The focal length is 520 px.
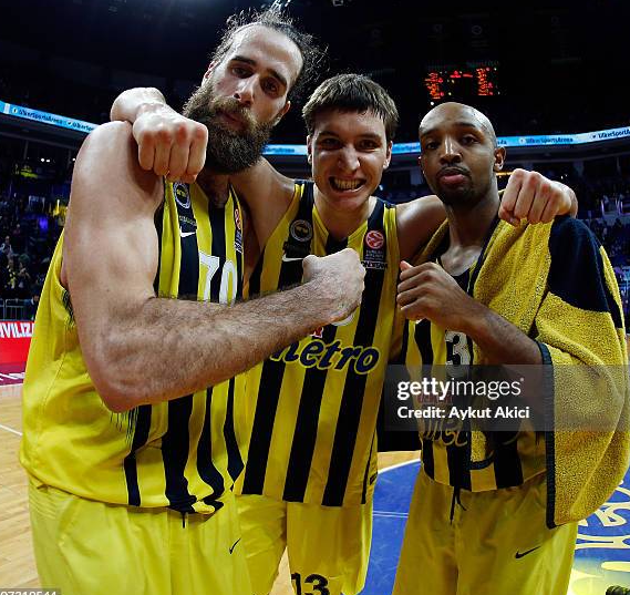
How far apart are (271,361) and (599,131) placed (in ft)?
80.0

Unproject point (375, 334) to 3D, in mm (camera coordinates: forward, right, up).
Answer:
(2188, 256, -153)

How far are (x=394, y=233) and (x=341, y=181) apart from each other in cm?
36

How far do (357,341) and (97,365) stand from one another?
1290 mm

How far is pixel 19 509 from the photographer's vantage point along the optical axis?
13.6 feet

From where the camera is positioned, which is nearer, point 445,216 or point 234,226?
point 234,226

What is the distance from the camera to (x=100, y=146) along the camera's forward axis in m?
1.24

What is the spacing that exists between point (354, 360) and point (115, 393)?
128 cm

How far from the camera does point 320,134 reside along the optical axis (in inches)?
86.3

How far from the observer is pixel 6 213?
17.4 metres

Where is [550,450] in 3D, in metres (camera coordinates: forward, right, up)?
(1.50, 0.68, -0.44)

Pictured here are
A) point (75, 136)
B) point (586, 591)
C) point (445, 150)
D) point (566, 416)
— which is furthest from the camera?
point (75, 136)

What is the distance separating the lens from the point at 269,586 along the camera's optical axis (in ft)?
7.49

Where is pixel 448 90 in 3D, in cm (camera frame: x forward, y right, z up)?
(2097, 543, 839)

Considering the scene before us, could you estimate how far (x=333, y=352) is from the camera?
7.20 feet

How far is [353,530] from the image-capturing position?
2301 mm

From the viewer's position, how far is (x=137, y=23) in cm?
2046

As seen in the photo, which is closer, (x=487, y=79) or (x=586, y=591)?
(x=586, y=591)

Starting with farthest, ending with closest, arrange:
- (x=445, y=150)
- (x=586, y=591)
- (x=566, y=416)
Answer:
1. (x=586, y=591)
2. (x=445, y=150)
3. (x=566, y=416)

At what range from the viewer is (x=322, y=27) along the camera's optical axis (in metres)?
20.3

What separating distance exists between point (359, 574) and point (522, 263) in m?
1.54

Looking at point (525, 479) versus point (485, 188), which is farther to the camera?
point (485, 188)

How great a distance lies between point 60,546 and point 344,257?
1.02m
